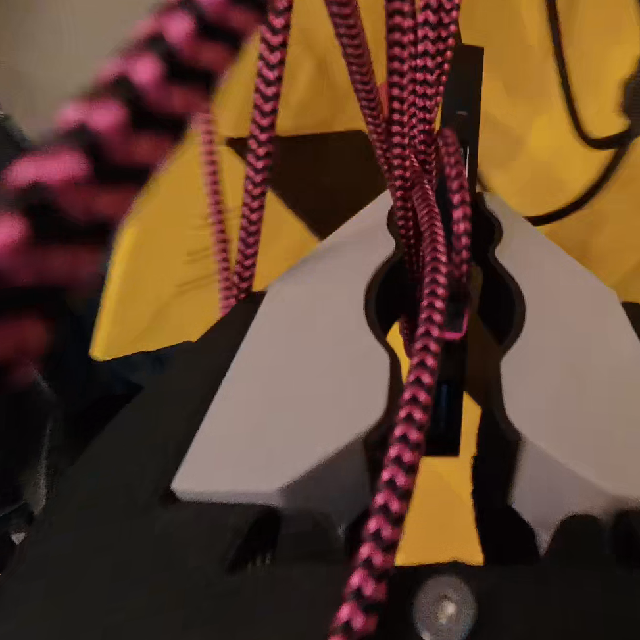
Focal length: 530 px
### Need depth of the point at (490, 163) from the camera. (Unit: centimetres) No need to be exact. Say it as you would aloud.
Twenty-one centimetres

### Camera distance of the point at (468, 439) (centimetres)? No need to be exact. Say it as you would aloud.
Twenty-four centimetres

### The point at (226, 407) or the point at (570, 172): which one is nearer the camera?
The point at (226, 407)

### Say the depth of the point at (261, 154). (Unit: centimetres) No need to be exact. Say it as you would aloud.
Ten centimetres

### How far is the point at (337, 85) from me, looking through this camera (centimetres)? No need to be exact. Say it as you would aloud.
Twenty-one centimetres

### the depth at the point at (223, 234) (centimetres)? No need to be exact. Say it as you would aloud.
Seventeen centimetres

